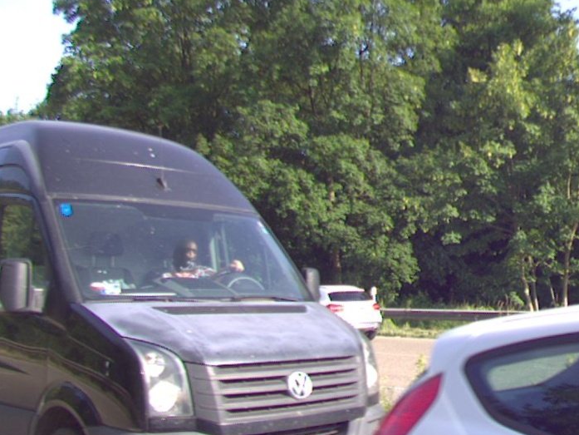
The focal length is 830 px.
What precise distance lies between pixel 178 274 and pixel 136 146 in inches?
39.5

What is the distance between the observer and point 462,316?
2766 millimetres

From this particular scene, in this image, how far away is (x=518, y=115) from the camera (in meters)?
24.4

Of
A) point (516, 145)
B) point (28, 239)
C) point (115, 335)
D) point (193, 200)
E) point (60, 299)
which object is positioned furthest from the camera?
point (516, 145)

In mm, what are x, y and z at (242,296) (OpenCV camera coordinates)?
(-299, 515, 5726)

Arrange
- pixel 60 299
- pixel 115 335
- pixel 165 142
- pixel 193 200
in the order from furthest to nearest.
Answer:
1. pixel 165 142
2. pixel 193 200
3. pixel 60 299
4. pixel 115 335

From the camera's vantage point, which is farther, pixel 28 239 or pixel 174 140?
pixel 174 140

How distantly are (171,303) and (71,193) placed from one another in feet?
3.75

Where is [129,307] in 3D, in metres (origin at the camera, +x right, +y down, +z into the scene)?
(-0.90, 0.51, 5.11)

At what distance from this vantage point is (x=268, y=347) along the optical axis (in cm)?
495

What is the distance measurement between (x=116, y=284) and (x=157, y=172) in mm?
1243

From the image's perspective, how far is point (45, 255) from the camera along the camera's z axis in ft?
18.1

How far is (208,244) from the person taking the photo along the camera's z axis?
7294 millimetres

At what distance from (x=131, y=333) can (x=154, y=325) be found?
0.14 m

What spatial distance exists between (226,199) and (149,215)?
0.86m

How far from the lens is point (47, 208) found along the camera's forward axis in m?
5.75

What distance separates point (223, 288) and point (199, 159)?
155cm

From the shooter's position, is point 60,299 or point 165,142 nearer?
point 60,299

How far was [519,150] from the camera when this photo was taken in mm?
26686

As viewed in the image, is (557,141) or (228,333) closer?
(228,333)

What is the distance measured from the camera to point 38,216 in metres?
5.66

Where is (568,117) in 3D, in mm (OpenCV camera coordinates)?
(8388, -2995, 24243)

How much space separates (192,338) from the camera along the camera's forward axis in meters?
4.82
